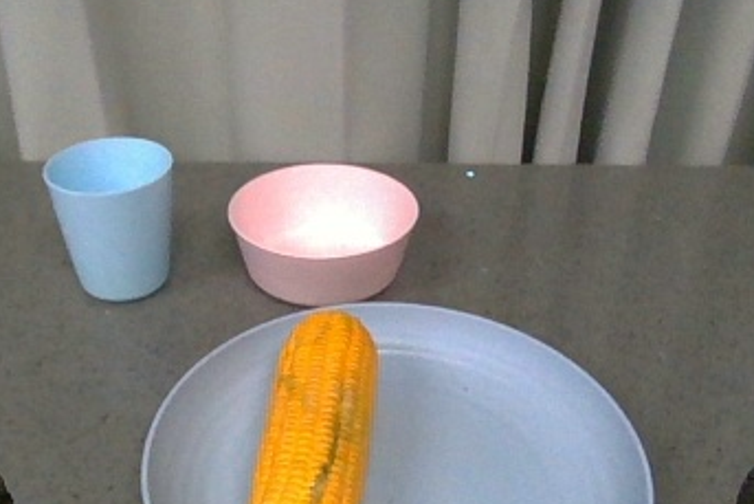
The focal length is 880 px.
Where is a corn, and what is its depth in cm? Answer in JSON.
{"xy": [311, 463], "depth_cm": 36.4}
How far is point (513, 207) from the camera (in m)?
0.657
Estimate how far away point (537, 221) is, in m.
0.640
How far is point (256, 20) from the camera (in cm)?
66.0
